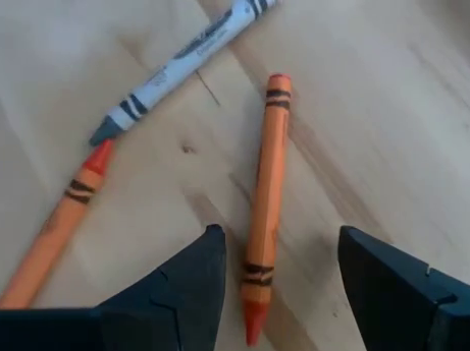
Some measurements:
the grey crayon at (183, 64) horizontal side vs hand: Left.
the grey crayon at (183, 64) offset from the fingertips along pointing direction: 35 mm.
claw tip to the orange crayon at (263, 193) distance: 17 mm.
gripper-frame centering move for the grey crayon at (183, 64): 38 mm left; 54 mm up.
